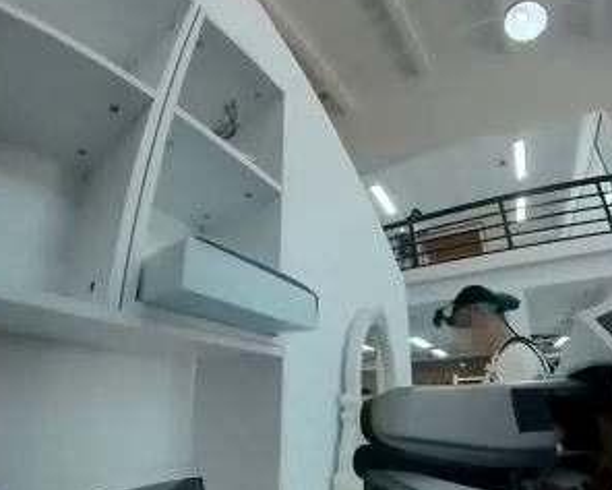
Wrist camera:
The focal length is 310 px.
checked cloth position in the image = not in frame
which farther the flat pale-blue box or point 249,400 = point 249,400
